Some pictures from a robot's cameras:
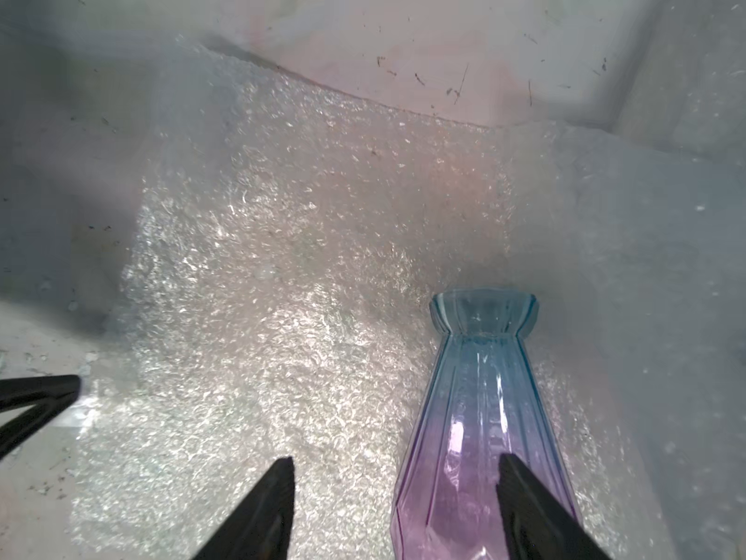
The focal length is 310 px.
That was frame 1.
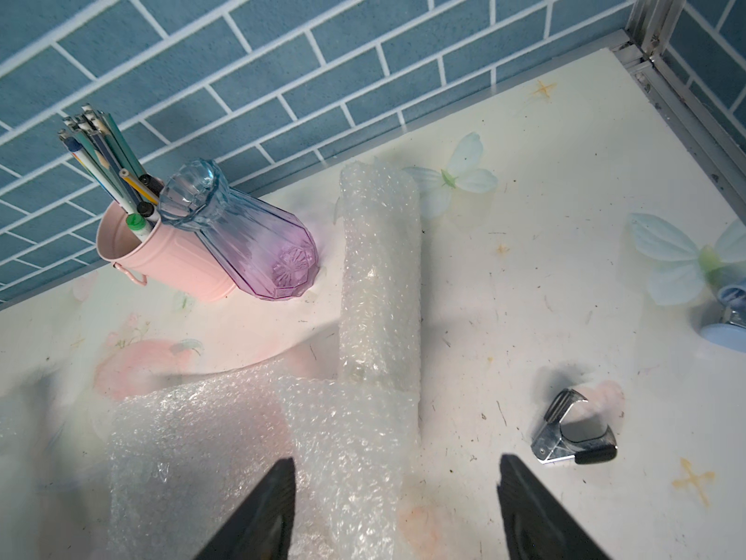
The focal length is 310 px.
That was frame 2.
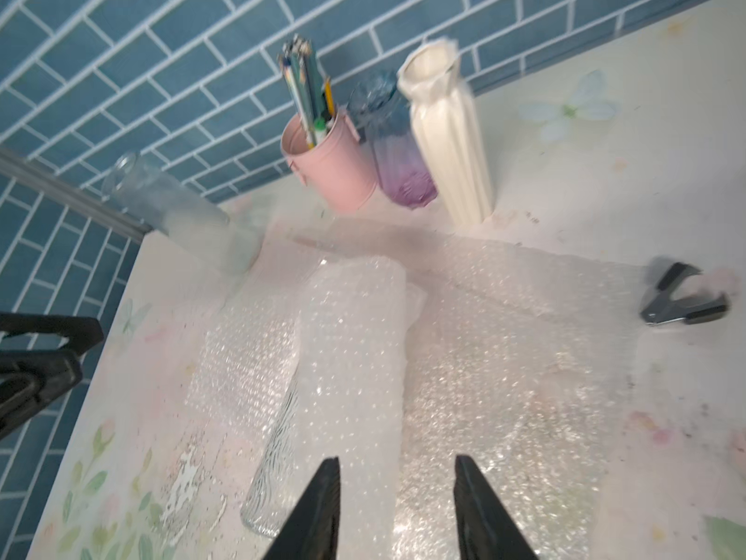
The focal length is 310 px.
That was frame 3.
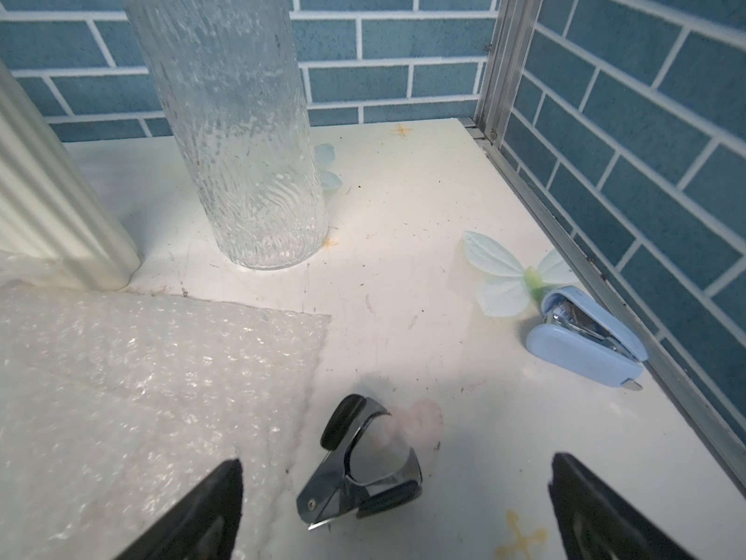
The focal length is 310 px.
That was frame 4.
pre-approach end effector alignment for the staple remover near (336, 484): left 2.4 cm and down 4.9 cm
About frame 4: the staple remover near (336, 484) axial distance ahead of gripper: 2.8 cm
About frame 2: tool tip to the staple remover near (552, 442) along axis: 10.4 cm
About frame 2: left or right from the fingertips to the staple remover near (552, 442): right
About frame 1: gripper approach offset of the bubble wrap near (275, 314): 12.3 cm
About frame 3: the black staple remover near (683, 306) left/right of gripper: right
